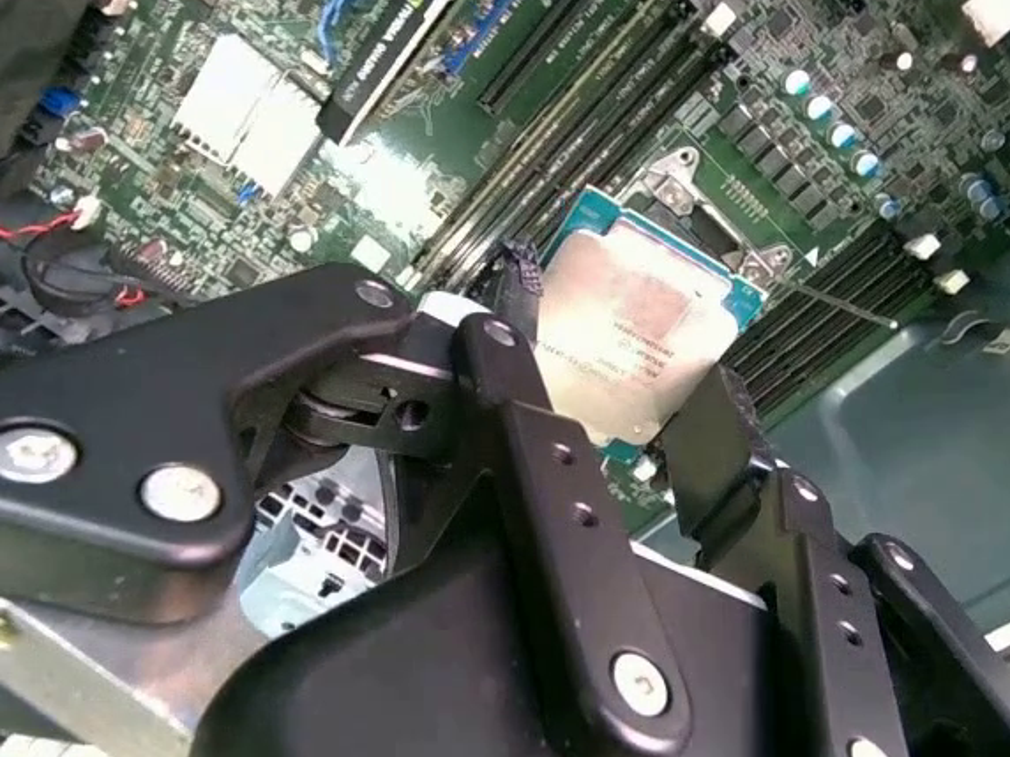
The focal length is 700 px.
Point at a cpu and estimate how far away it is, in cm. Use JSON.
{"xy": [624, 348], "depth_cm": 15.2}
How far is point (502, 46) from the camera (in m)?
0.25
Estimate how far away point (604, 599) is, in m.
0.07
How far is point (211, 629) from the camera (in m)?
0.07
